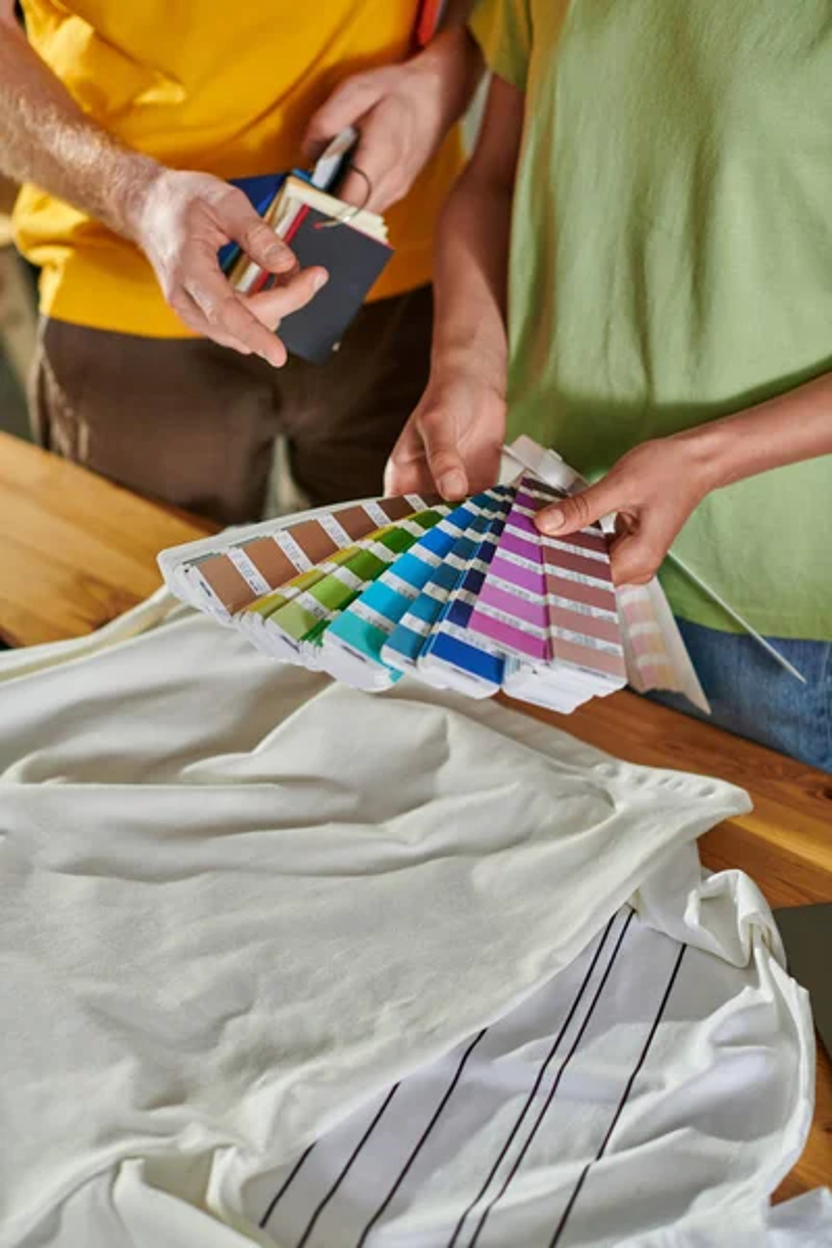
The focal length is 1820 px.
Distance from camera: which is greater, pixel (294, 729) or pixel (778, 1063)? pixel (294, 729)
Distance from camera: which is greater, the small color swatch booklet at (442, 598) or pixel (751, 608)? pixel (751, 608)
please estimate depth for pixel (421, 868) 113.2 centimeters
